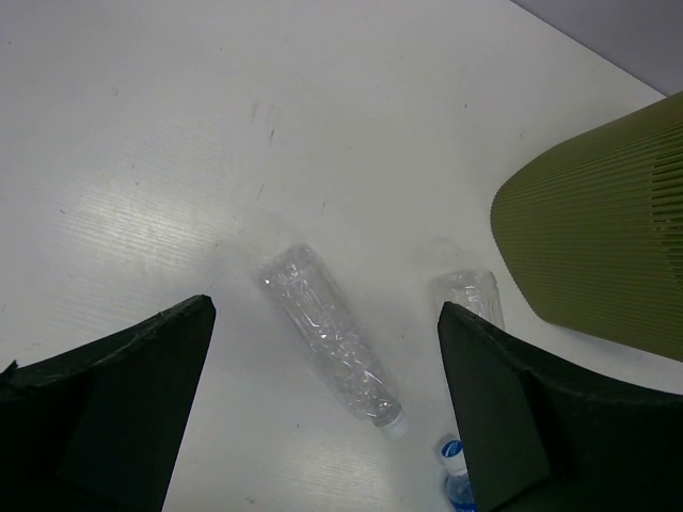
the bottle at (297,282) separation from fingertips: 267mm
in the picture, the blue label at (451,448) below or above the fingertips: below
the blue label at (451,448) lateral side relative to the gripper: right
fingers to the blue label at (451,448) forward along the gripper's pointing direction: 52mm
